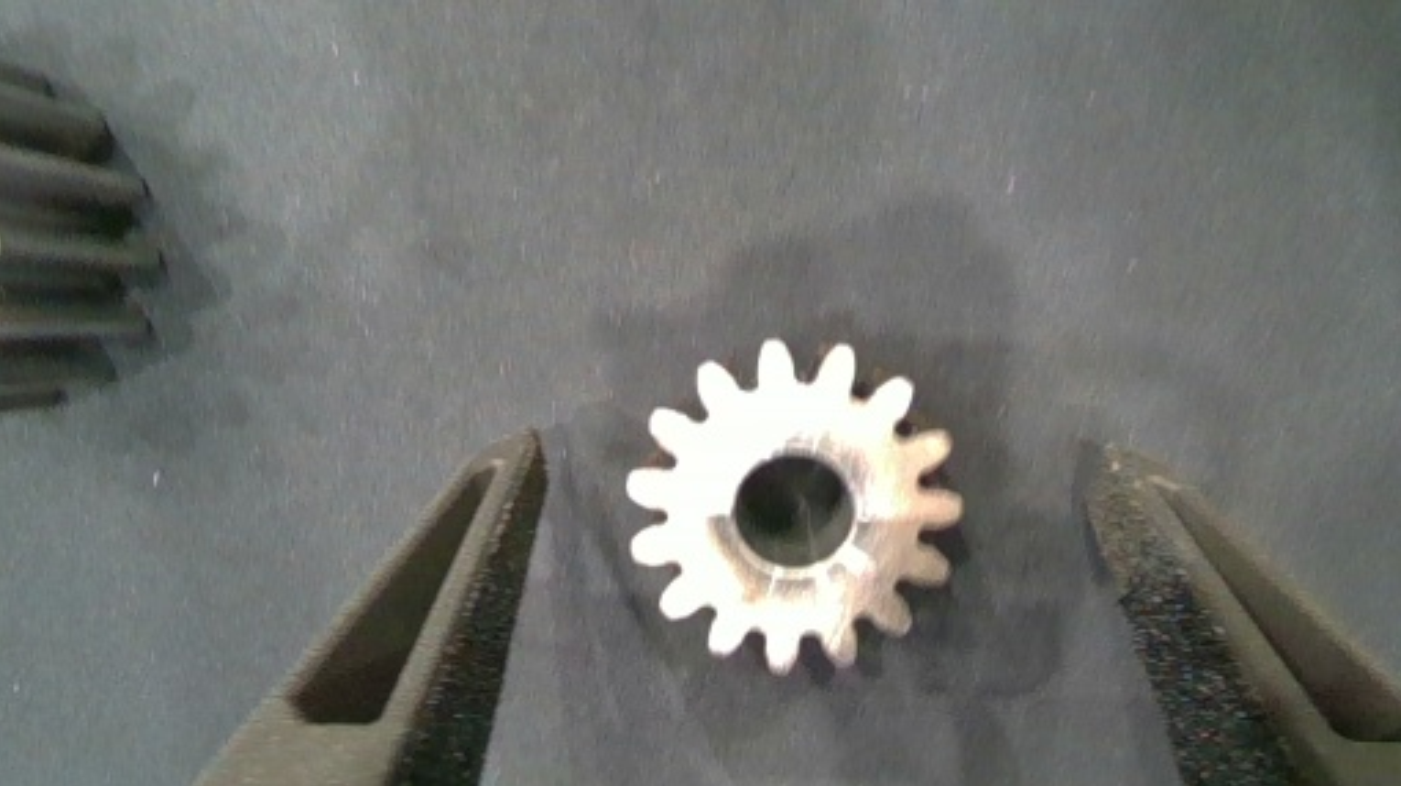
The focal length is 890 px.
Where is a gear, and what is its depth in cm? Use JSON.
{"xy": [795, 504], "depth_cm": 12.6}
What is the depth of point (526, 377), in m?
0.132
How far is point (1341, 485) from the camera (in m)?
0.132
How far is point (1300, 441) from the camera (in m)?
0.131
